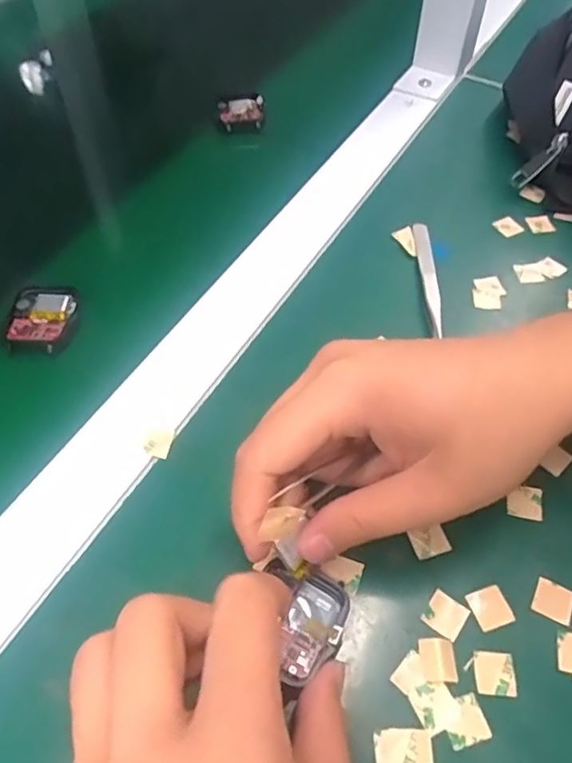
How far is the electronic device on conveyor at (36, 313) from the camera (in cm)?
32.9
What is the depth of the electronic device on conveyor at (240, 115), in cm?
46.0
